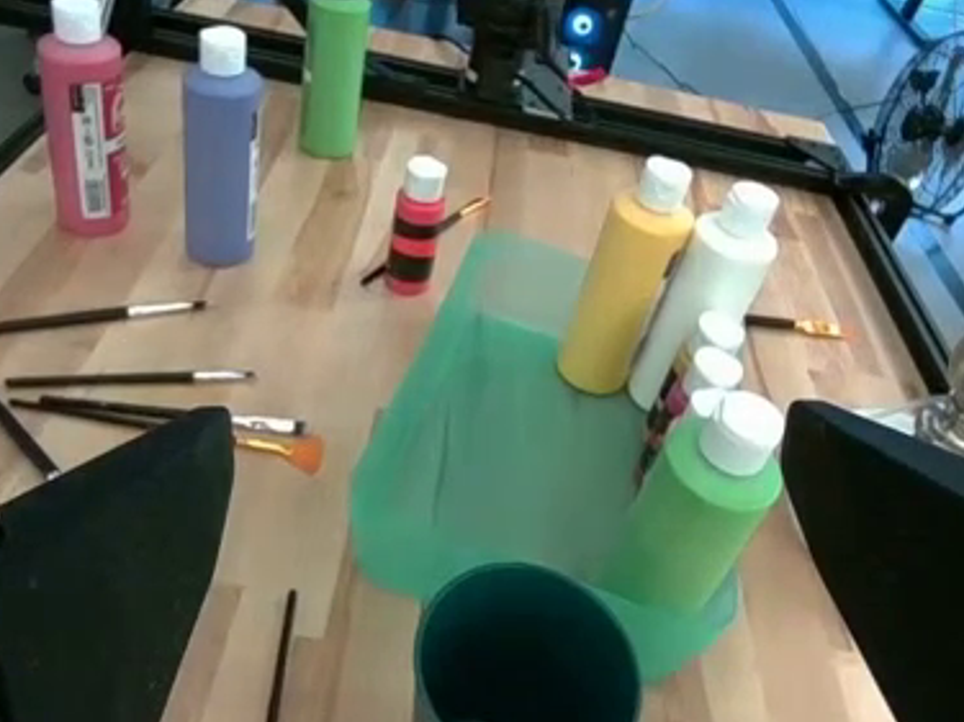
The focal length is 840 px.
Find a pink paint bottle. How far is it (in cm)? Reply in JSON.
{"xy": [80, 55], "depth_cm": 51.3}
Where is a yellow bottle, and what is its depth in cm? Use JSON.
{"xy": [646, 222], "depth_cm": 47.4}
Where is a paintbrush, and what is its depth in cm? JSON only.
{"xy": [818, 327], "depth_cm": 66.4}
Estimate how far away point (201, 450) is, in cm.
9.3
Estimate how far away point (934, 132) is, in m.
2.52
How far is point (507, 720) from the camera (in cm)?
36.8
